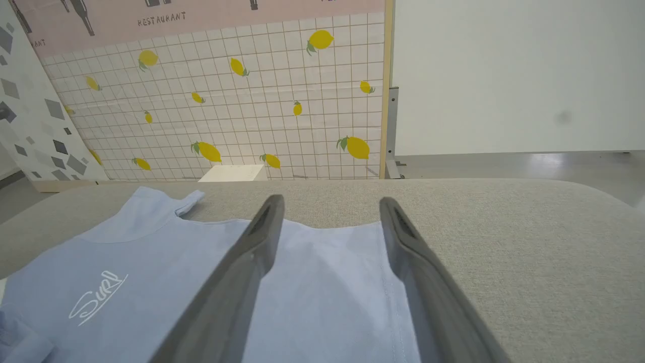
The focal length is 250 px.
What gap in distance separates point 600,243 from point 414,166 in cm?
85.4

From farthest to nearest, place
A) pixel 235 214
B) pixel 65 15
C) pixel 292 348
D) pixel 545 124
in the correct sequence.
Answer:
pixel 545 124
pixel 65 15
pixel 235 214
pixel 292 348

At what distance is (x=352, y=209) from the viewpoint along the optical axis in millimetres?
347

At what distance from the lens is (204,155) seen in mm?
1010

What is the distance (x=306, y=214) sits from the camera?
347mm

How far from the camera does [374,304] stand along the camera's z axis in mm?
220

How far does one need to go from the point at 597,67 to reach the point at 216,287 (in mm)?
1304

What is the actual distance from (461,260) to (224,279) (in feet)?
0.841

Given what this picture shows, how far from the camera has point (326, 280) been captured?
247 millimetres

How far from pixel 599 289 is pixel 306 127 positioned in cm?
79.5

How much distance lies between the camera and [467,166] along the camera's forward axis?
1065 mm

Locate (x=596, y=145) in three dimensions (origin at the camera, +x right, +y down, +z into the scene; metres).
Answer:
(1.089, -0.138, 0.950)

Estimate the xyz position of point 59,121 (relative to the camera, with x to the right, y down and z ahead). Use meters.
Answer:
(-1.123, -0.252, 1.004)

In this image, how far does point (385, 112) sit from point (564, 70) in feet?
2.148

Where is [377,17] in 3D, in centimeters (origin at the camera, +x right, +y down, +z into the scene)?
(15.2, -45.7, 69.0)

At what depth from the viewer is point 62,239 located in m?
0.348

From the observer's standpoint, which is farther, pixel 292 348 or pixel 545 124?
pixel 545 124

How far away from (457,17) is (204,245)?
98.4cm

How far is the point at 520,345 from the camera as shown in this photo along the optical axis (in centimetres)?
18.2

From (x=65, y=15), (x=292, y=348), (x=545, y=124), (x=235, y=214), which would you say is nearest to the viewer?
(x=292, y=348)

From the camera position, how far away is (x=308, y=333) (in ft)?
0.672

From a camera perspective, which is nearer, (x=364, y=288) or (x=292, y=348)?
(x=292, y=348)

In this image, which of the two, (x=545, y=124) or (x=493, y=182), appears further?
(x=545, y=124)
